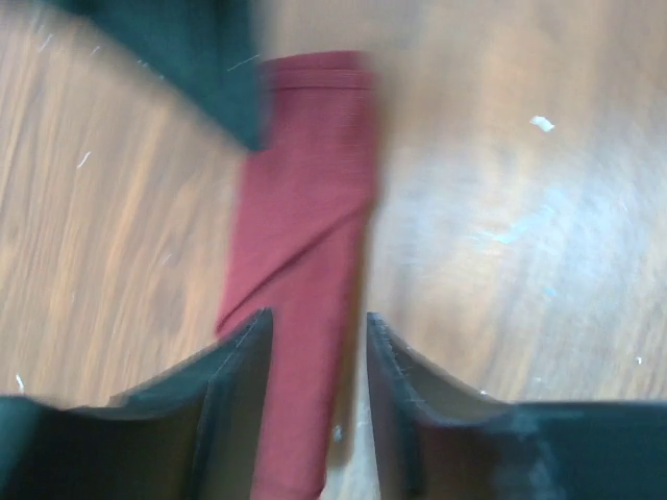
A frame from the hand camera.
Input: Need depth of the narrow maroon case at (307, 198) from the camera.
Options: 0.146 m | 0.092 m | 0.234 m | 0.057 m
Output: 0.234 m
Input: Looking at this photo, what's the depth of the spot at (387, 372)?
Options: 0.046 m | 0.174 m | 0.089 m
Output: 0.089 m
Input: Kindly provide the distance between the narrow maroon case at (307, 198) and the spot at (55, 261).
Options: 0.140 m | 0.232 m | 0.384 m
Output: 0.232 m
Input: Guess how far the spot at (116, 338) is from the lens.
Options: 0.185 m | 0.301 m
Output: 0.301 m
